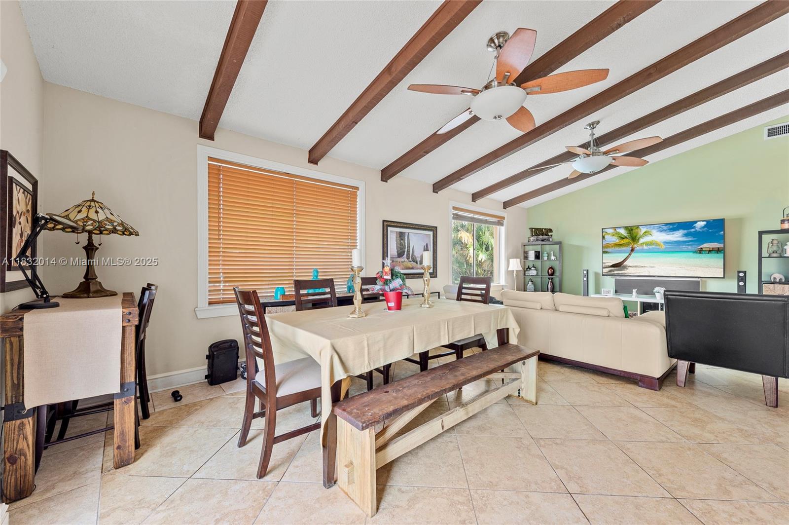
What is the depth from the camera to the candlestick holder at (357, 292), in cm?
236.0
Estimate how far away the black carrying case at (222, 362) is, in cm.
307.2
